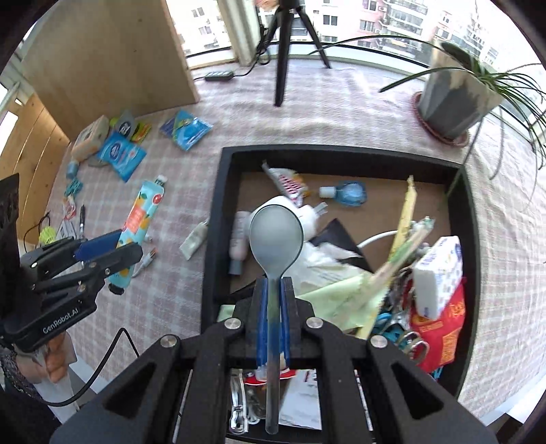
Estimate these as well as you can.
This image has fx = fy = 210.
> How do the spot at (x=420, y=189) and the spot at (x=190, y=364) compare, which is closer to the camera?
the spot at (x=190, y=364)
> Check whether the distance from the camera to the spot at (x=299, y=281) is below 0.08 m. True or false?
false
> Please verify whether the lens is less than 0.4 m from the spot at (x=199, y=158). True or false?
true
> Give me the direct distance from the spot at (x=190, y=364) to the spot at (x=420, y=189).
0.303 m
> Depth estimate for the spot at (x=345, y=226), please.
0.232 m
> How far does the spot at (x=119, y=353) lie from the point of view of this shot?
0.231 m
> Between the spot at (x=299, y=281) and the spot at (x=119, y=353), how far is it?
0.329 m
> Depth estimate for the spot at (x=434, y=146), please.
0.243 m
